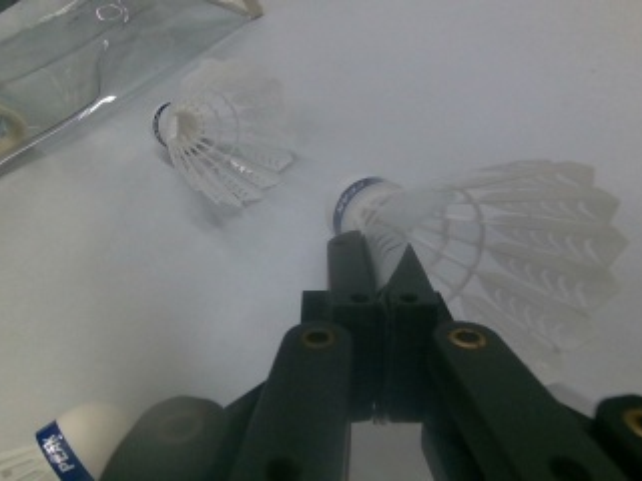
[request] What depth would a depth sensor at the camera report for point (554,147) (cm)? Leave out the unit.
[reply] 19.2
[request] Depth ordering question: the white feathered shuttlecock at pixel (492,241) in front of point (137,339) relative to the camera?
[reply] yes
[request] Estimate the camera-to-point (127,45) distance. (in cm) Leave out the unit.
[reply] 33.5
